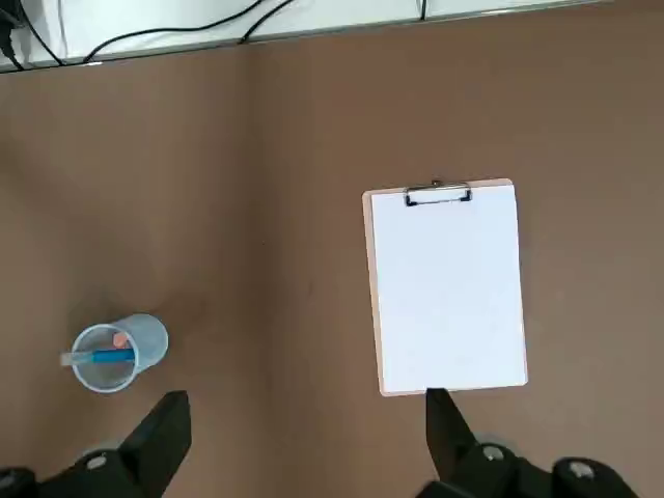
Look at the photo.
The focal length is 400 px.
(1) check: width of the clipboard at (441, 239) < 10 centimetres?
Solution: No.
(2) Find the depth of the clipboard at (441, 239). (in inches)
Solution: 23.5 inches from the camera.
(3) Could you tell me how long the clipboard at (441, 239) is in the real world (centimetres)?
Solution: 31.3 centimetres end to end.
